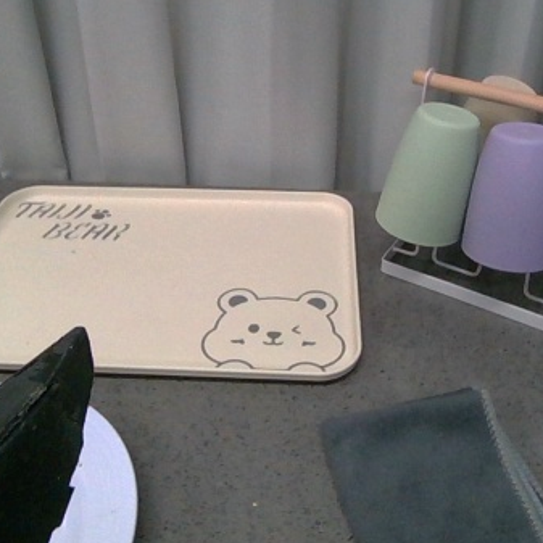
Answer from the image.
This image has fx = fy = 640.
**Question:** Please estimate the fingertips' distance from the grey cloth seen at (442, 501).
A. 170 millimetres
B. 341 millimetres
**Answer:** B.

